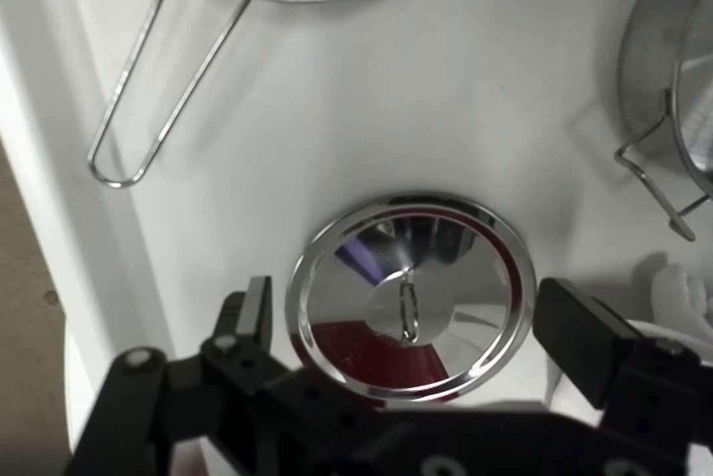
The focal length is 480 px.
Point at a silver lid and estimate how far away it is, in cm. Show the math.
Location: (342, 297)
Edge pixels: (313, 238), (513, 356)
Apparent size = √((513 - 313)² + (356 - 238)²) = 232 px
True size ≈ 9.9 cm
Distance = focal length × true size / apparent size = 480 × 9.9 / 232 = 20.5 cm
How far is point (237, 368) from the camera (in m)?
0.106
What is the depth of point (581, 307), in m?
0.137
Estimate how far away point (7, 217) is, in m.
0.986
